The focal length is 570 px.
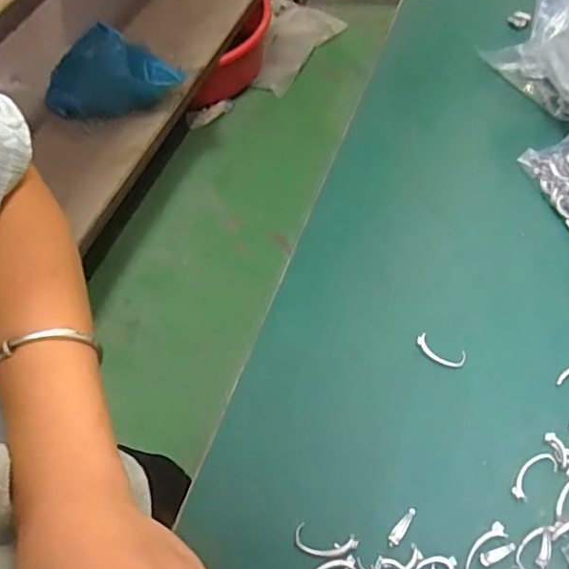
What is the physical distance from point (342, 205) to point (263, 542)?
0.757 ft

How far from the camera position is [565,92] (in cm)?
39.3

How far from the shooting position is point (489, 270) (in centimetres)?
36.6

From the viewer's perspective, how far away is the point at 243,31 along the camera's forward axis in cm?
142.2

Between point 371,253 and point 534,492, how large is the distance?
7.05 inches

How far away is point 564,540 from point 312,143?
1.150 metres

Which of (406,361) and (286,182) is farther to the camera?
(286,182)

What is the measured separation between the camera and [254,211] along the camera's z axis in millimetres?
1306

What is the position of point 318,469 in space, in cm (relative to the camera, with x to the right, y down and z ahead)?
(2.0, 10.2, 30.9)

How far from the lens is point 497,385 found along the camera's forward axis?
1.064 ft

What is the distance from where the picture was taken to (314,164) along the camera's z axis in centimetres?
130.5

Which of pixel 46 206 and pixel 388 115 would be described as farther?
pixel 388 115

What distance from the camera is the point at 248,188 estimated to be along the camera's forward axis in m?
1.337

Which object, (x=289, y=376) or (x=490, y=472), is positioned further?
(x=289, y=376)

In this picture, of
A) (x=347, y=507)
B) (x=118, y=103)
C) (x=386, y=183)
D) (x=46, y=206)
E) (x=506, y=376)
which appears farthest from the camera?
(x=118, y=103)

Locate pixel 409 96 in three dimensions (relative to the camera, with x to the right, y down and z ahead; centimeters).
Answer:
(10.4, -15.3, 46.4)

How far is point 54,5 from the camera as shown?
149.2 cm

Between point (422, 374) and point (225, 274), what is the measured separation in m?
0.988

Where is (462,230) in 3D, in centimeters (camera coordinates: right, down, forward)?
(12.6, -3.7, 39.1)

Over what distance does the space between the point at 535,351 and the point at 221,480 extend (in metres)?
0.197

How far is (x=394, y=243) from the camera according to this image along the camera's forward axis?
39.0 cm

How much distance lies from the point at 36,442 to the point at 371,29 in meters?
1.547

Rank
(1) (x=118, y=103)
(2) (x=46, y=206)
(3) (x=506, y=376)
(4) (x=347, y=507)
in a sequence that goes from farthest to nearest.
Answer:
(1) (x=118, y=103)
(2) (x=46, y=206)
(3) (x=506, y=376)
(4) (x=347, y=507)
